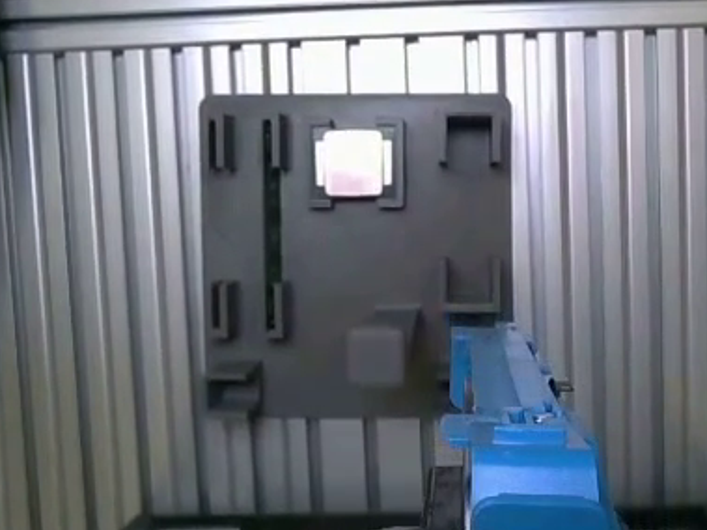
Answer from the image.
**distance from camera to the spot at 83,180? A rough figure will do.**
Approximately 520 mm.

**Estimate how far from the lens the spot at 381,460 is. A rough figure will do.**
Looks like 505 mm.

**Estimate the camera's range to the spot at 256,101. A rough figure will do.**
Roughly 494 mm from the viewpoint.

**How much distance separates the camera from the spot at 239,81? A rough figure will do.**
Estimated at 505 mm.

**Camera-to-spot at 605,226 range? A rough figure will do.**
Around 479 mm.

**Camera distance of the spot at 347,409? A rough figure will do.**
It's about 503 mm away.

**Are the camera and the spot at 185,299 separated by more than 300 mm?**
Yes.

